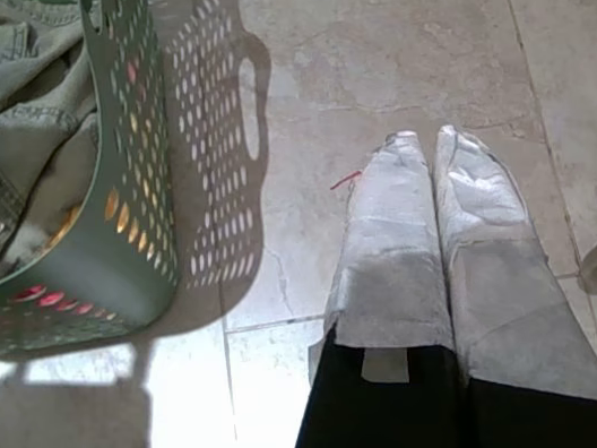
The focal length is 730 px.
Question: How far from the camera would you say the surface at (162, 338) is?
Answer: Its depth is about 668 millimetres.

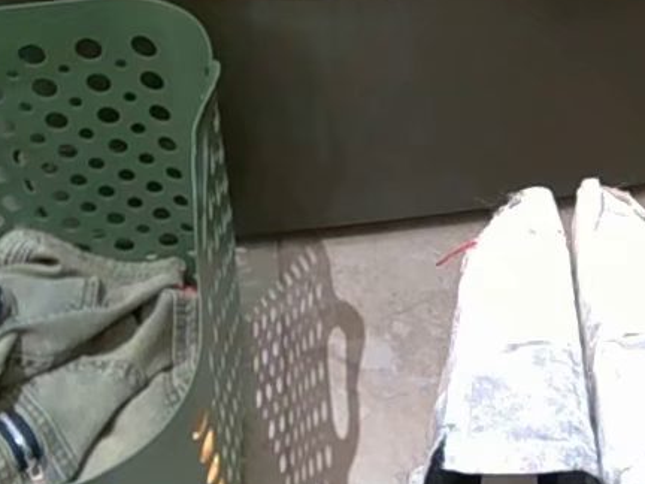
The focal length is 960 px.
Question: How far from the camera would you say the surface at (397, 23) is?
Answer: Its depth is about 751 millimetres.

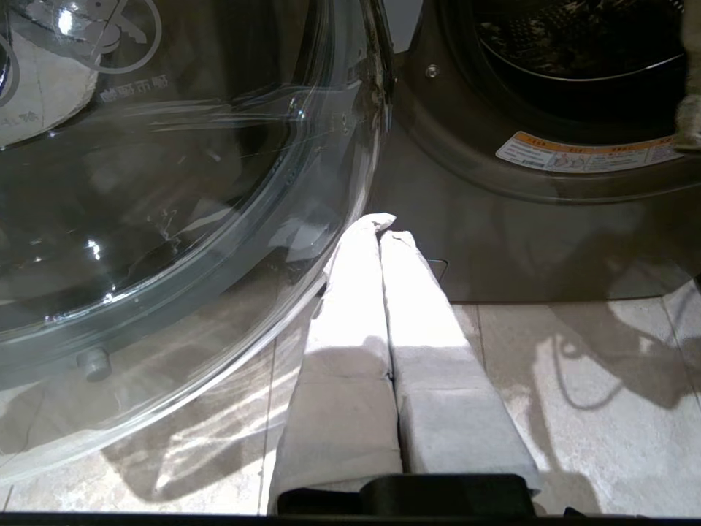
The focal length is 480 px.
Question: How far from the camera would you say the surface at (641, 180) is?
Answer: Its depth is about 565 millimetres.

